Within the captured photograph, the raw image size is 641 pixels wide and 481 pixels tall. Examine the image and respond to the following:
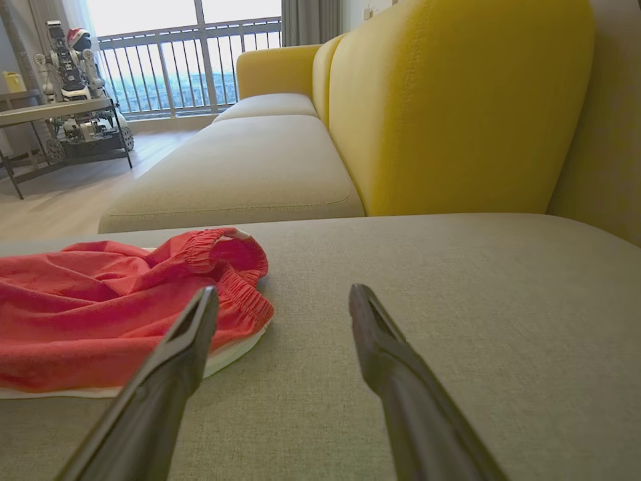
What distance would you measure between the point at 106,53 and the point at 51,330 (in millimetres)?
4357

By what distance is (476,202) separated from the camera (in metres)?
0.60

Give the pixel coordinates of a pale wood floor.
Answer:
[17, 206]

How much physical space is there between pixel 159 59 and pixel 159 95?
36.4 cm

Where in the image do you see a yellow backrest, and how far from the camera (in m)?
[451, 107], 0.536 m

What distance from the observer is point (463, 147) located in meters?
0.56

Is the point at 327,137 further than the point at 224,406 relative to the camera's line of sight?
Yes

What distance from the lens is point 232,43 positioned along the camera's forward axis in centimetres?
347.1

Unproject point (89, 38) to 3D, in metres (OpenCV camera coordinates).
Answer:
(-2.125, -1.883, 2.885)

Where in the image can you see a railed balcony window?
(184, 59)

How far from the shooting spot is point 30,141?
8.323 feet

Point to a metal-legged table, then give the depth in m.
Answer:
(44, 110), 1.653 m

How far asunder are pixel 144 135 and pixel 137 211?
3284 millimetres

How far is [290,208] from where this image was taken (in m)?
0.65

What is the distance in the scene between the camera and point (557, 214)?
62.1 cm

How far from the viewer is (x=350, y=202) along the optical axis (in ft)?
2.24

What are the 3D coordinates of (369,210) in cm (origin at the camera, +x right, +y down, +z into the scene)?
(9.6, -5.9, 68.4)

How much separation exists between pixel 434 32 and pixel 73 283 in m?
0.55

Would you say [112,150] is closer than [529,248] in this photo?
No

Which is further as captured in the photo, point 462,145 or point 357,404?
point 462,145

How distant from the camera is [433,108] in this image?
53.9 centimetres
